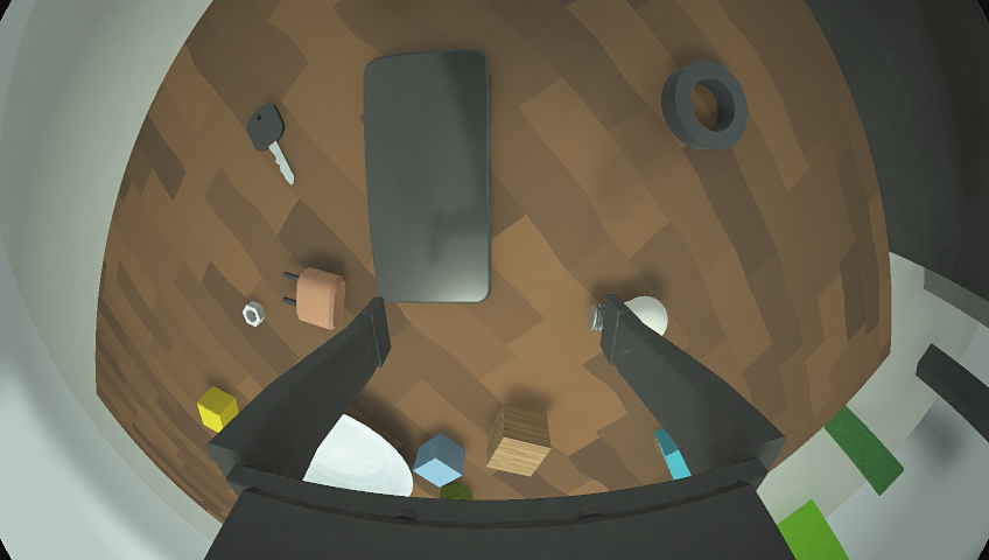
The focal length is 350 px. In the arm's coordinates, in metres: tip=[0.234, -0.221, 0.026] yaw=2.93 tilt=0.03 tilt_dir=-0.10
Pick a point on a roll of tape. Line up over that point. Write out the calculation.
Roll of tape: at (724, 99)
Spot straight below the gripper: (497, 272)
Error right in the picture ~ 0.140 m
Error up in the picture ~ 0.115 m
Picture right, in the arm's axes = (cos(yaw), sin(yaw)) = (cos(2.93), sin(2.93)) = (-0.978, 0.210)
Picture up, in the arm's axes = (-sin(yaw), cos(yaw)) = (-0.210, -0.978)
Move = error right * picture right + error up * picture up = 0.140 * (-0.978, 0.210) + 0.115 * (-0.210, -0.978) = (-0.161, -0.083) m
New position = tip + move = (0.234, -0.221) + (-0.161, -0.083) = (0.073, -0.304) m
Length of the move = sqrt((-0.161)**2 + (-0.083)**2) = 0.181 m
Lined up before the move (within 0.02 m)? 0.181 >= 0.02, so no
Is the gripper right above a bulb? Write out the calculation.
Bulb: at (640, 307)
Spot straight below the gripper: (497, 272)
Error right in the picture ~ 0.086 m
Error up in the picture ~ -0.014 m
Picture right, in the arm's axes = (cos(yaw), sin(yaw)) = (cos(2.93), sin(2.93)) = (-0.978, 0.210)
Picture up, in the arm's axes = (-sin(yaw), cos(yaw)) = (-0.210, -0.978)
Move = error right * picture right + error up * picture up = 0.086 * (-0.978, 0.210) + (-0.014) * (-0.210, -0.978) = (-0.081, 0.032) m
New position = tip + move = (0.234, -0.221) + (-0.081, 0.032) = (0.153, -0.189) m
Length of the move = sqrt((-0.081)**2 + 0.032**2) = 0.087 m
Lined up (within 0.02 m)? 0.087 >= 0.02, so no
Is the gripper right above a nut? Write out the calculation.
Nut: at (251, 315)
Spot straight below the gripper: (497, 272)
Error right in the picture ~ -0.193 m
Error up in the picture ~ -0.032 m
Picture right, in the arm's axes = (cos(yaw), sin(yaw)) = (cos(2.93), sin(2.93)) = (-0.978, 0.210)
Picture up, in the arm's axes = (-sin(yaw), cos(yaw)) = (-0.210, -0.978)
Move = error right * picture right + error up * picture up = -0.193 * (-0.978, 0.210) + (-0.032) * (-0.210, -0.978) = (0.195, -0.009) m
New position = tip + move = (0.234, -0.221) + (0.195, -0.009) = (0.429, -0.230) m
Length of the move = sqrt(0.195**2 + (-0.009)**2) = 0.195 m
Lined up (within 0.02 m)? 0.195 >= 0.02, so no
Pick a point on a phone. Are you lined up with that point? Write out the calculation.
Phone: at (429, 175)
Spot straight below the gripper: (497, 272)
Error right in the picture ~ -0.036 m
Error up in the picture ~ 0.060 m
Picture right, in the arm's axes = (cos(yaw), sin(yaw)) = (cos(2.93), sin(2.93)) = (-0.978, 0.210)
Picture up, in the arm's axes = (-sin(yaw), cos(yaw)) = (-0.210, -0.978)
Move = error right * picture right + error up * picture up = -0.036 * (-0.978, 0.210) + 0.060 * (-0.210, -0.978) = (0.023, -0.066) m
New position = tip + move = (0.234, -0.221) + (0.023, -0.066) = (0.257, -0.287) m
Length of the move = sqrt(0.023**2 + (-0.066)**2) = 0.070 m
Lined up (within 0.02 m)? 0.070 >= 0.02, so no
